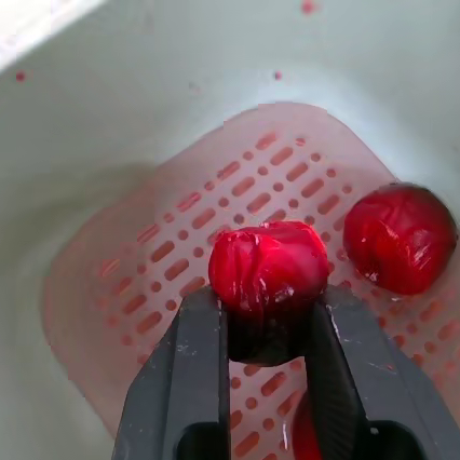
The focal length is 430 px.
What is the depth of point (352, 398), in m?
0.06
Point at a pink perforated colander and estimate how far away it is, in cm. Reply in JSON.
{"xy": [149, 325], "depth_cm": 13.0}
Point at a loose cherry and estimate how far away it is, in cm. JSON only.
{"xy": [398, 237], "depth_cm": 11.7}
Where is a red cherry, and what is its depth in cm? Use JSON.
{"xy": [269, 265], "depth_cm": 7.7}
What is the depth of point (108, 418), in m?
0.12
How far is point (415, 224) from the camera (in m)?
0.12
